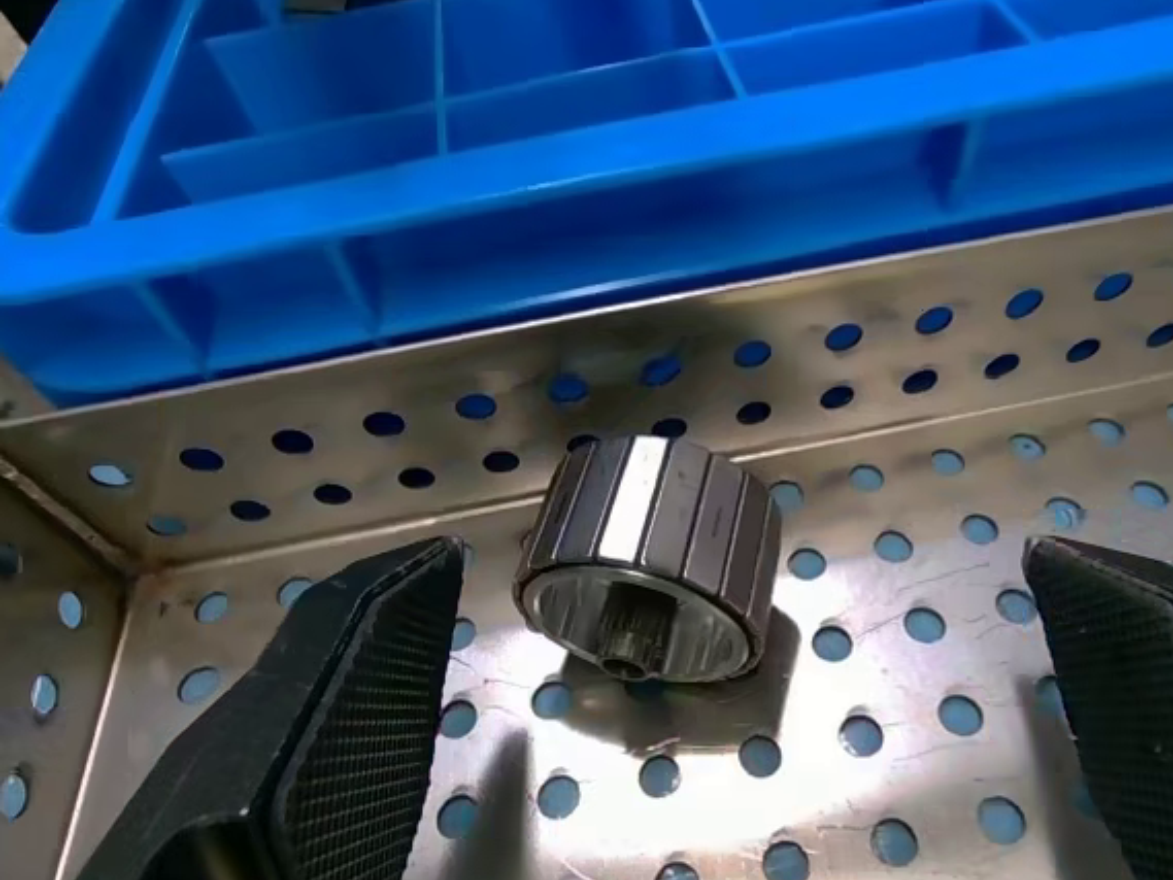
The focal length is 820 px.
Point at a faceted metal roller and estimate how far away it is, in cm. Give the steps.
Position in the image: (648, 567)
Opposite edges: (526, 542), (773, 575)
Span in the image = √((773 - 526)² + (575 - 542)²) = 249 px
Actual span ≈ 3.2 cm
Distance = focal length × actual span / span in the image = 820 × 3.2 / 249 = 10.5 cm
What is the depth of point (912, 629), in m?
0.122
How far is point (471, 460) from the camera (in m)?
0.130
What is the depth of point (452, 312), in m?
0.114
